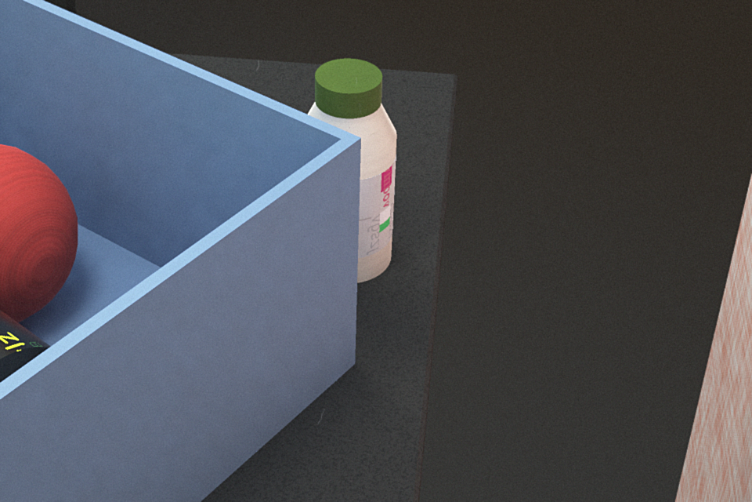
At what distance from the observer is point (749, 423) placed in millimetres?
819

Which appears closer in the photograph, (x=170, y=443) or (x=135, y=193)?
(x=170, y=443)

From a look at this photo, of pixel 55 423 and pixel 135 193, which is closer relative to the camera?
pixel 55 423

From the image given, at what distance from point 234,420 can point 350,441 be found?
0.057 metres

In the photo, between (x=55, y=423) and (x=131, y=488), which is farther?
(x=131, y=488)

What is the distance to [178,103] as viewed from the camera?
60.7 cm

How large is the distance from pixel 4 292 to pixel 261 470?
132 mm

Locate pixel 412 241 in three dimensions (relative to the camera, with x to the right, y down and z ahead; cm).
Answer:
(1.8, -0.4, 70.3)

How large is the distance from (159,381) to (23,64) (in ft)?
0.729

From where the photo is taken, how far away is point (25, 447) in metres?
0.458

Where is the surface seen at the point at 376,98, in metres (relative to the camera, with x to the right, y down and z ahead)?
(0.000, -0.067, 0.629)

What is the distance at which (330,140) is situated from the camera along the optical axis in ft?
1.841

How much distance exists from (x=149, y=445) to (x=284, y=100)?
0.326 m

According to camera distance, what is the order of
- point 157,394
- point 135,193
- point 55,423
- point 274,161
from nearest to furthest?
point 55,423
point 157,394
point 274,161
point 135,193

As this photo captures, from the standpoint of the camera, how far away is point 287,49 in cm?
223.7

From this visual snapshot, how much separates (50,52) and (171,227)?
0.096 metres

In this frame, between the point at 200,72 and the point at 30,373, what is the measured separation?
0.188 meters

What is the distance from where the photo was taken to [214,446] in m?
0.557

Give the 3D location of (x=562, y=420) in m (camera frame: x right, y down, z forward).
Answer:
(0.210, 0.191, 1.605)

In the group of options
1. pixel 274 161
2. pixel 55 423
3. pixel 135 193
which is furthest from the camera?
pixel 135 193

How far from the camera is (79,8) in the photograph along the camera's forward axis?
2323mm

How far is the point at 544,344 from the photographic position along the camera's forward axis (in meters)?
1.705

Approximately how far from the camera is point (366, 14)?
233.5 cm
